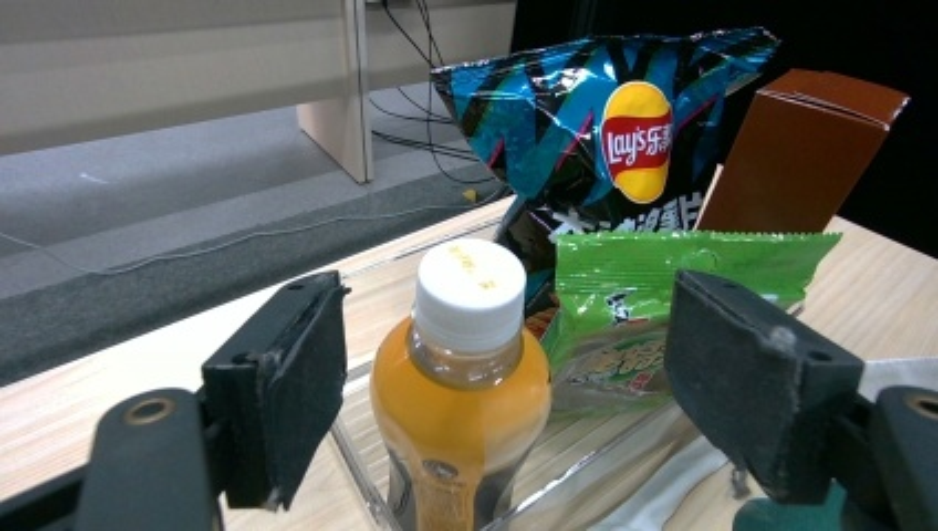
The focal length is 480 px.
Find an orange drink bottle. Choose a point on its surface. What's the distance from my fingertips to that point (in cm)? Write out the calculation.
Where the fingertips would meet: pixel (509, 297), depth ≈ 11.4 cm
Orange drink bottle: pixel (463, 388), depth ≈ 13.6 cm
Forward = object depth − fingertip depth = 13.6 − 11.4 = 2.2 cm
Right of the fingertips ≈ -1.1 cm
Down from the fingertips ≈ 2.7 cm
Straight-line distance = √(forward² + right² + down²) = √(2.2² + (-1.1)² + 2.7²) = 3.7 cm
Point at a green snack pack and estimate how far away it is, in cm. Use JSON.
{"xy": [651, 321], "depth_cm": 18.7}
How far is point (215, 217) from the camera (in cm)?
151.4
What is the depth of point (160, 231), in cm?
144.0
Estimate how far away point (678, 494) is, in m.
0.258
